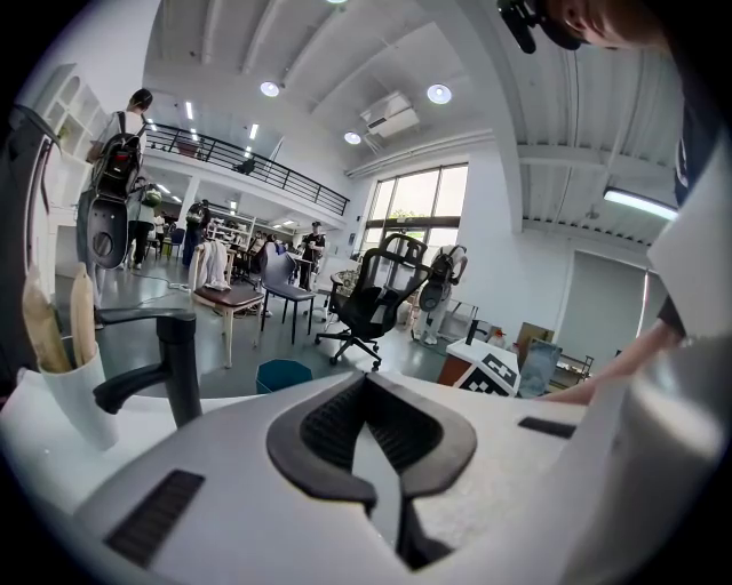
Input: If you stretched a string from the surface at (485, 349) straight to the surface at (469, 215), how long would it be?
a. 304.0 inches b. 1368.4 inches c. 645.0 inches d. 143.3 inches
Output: d. 143.3 inches
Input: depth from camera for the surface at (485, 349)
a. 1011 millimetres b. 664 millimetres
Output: a. 1011 millimetres
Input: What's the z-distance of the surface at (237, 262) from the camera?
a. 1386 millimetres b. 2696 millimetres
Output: b. 2696 millimetres
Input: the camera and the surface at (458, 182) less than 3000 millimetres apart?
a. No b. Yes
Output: a. No
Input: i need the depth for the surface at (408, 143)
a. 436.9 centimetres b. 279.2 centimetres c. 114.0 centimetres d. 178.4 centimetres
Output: a. 436.9 centimetres
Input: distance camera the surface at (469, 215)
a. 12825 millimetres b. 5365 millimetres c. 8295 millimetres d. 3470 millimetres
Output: d. 3470 millimetres
